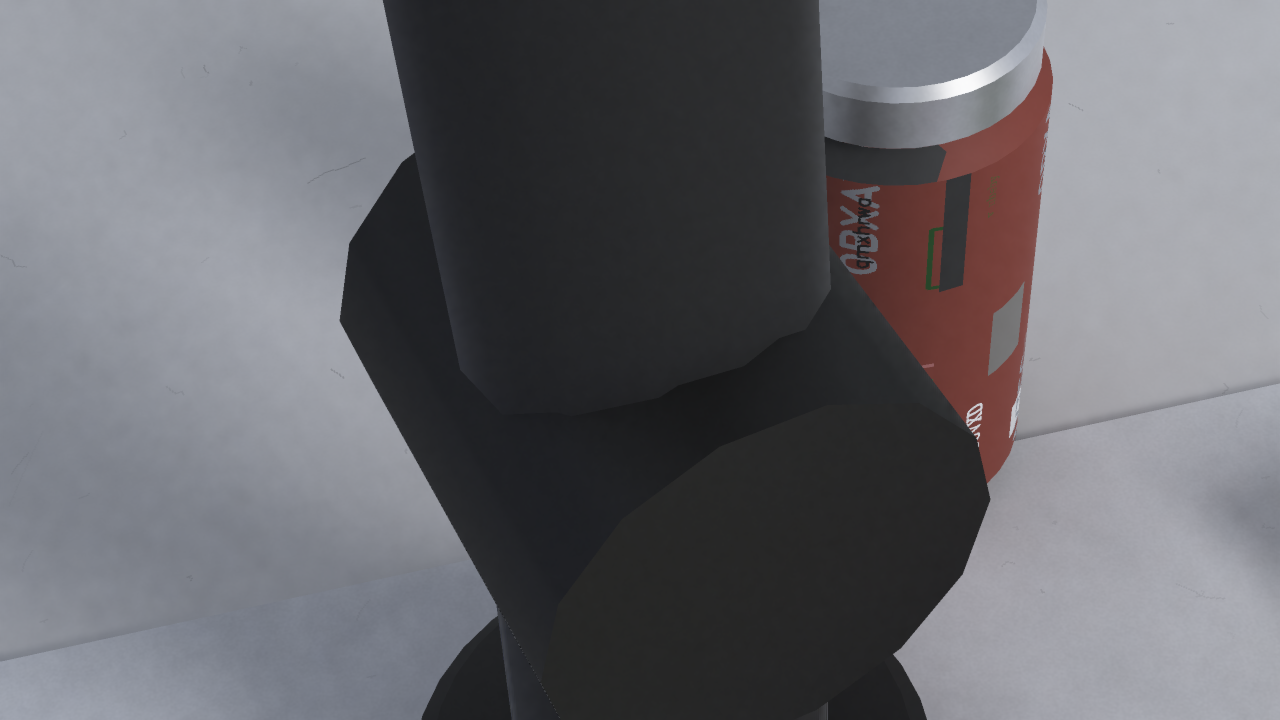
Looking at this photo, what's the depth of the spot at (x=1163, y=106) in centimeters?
64.0 centimetres

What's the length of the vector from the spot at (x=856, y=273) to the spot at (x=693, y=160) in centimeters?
16.8 centimetres

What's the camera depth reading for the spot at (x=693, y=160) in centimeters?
32.5 centimetres

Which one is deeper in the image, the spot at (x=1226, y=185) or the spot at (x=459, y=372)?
the spot at (x=1226, y=185)

